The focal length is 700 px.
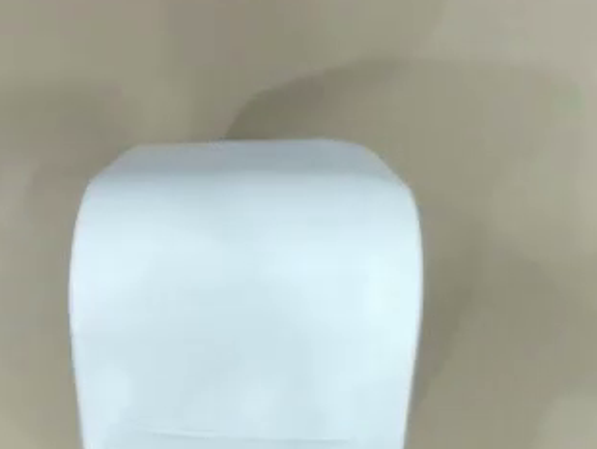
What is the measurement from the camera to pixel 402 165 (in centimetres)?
17.8

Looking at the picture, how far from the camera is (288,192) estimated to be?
3.73 inches

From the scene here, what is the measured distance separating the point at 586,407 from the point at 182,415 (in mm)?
147

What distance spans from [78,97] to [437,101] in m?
0.091

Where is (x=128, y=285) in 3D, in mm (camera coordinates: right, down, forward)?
(-23, 8, 93)

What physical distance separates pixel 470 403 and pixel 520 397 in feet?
0.051

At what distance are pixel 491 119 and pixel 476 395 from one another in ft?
0.257

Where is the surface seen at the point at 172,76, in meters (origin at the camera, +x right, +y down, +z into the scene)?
(-0.031, -0.037, 0.171)

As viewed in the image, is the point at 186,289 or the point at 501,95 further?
the point at 501,95

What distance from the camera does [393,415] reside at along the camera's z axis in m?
0.097

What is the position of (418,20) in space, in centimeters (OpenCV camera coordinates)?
(3.0, -5.1, 16.8)

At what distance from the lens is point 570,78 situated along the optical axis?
172 mm

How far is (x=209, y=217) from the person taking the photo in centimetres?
9.3

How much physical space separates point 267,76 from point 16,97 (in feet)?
0.216

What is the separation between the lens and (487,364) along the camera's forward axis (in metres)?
0.192

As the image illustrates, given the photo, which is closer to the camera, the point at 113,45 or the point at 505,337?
the point at 113,45

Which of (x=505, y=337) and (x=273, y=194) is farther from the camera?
(x=505, y=337)

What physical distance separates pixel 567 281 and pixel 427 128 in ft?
0.192

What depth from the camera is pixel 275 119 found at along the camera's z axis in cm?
17.4

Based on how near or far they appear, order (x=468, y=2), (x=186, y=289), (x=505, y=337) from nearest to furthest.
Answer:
(x=186, y=289)
(x=468, y=2)
(x=505, y=337)

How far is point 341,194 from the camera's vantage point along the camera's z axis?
0.312ft

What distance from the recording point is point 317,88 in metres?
0.172

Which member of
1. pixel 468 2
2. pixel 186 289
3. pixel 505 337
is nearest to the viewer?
pixel 186 289
